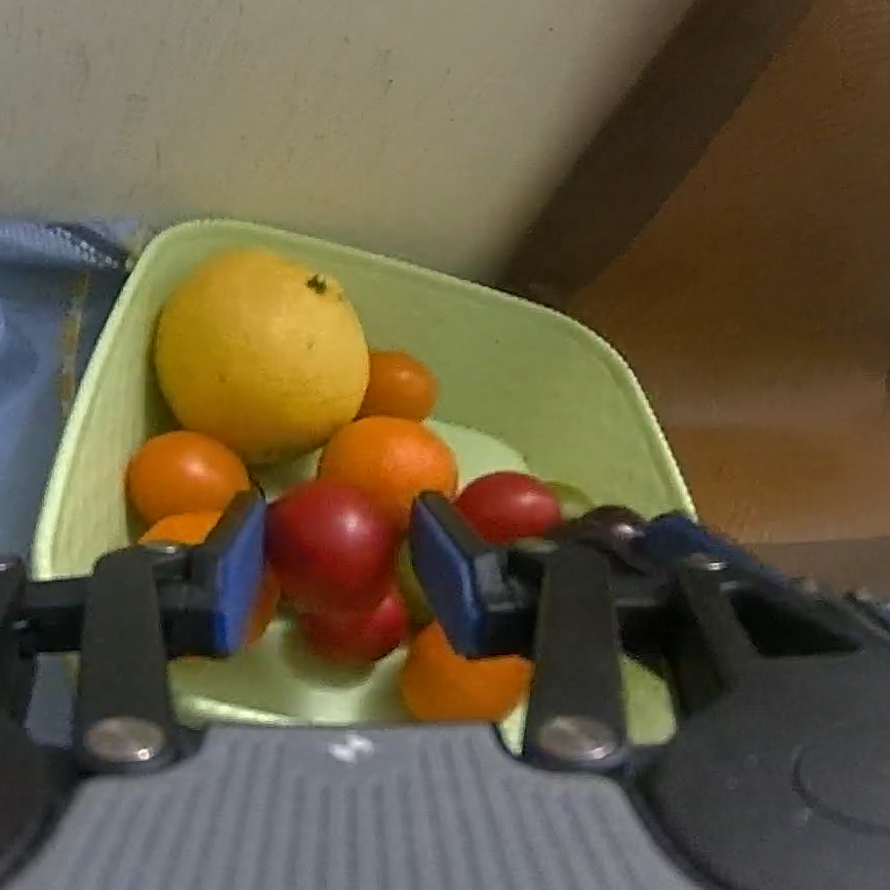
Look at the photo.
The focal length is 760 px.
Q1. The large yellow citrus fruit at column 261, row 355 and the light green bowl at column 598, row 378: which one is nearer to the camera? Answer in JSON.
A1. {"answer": "large yellow citrus fruit"}

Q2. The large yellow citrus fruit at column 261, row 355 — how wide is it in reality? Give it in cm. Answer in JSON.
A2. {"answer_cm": 6.4}

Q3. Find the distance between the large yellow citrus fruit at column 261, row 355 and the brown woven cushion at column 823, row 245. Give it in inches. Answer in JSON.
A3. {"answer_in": 10.2}

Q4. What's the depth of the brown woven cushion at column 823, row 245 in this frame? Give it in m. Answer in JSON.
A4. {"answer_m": 0.295}

